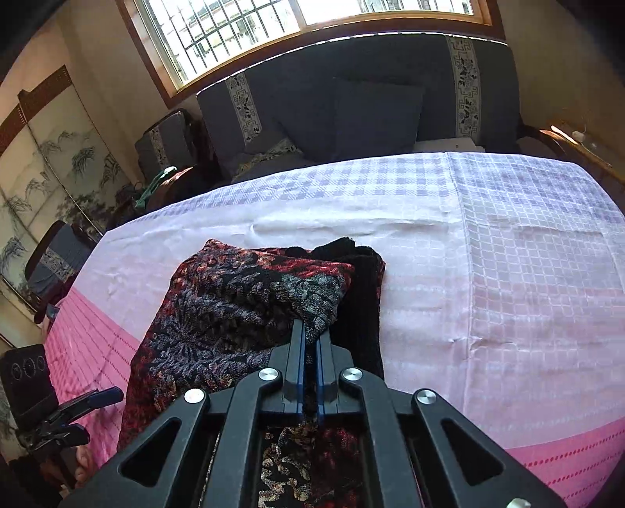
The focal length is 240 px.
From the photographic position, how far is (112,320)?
0.28 meters

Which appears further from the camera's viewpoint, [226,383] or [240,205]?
[240,205]

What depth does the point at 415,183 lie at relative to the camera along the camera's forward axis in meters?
0.26

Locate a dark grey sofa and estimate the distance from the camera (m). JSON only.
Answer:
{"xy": [371, 64], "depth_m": 0.672}

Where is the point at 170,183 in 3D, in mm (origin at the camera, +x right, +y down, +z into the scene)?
(-667, -395, 952)

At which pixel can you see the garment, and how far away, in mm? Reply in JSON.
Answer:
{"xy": [219, 313], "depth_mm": 162}

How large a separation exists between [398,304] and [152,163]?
5.820 feet

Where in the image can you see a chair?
(63,254)

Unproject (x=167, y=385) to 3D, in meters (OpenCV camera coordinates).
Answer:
(-0.100, 0.083, 0.132)

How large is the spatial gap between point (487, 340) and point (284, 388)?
145 mm

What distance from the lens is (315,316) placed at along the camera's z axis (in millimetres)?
125

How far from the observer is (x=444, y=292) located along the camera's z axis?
0.546 ft

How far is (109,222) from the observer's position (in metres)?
1.42

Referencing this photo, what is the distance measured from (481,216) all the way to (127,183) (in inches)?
89.52

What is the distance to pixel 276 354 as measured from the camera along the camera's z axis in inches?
3.66

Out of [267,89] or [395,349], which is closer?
[395,349]

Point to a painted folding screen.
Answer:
[59, 156]

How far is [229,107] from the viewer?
97.4 cm

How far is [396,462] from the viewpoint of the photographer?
0.04 m

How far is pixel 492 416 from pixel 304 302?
14.5 centimetres

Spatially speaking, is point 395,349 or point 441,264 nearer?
point 395,349

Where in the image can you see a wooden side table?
(578, 145)
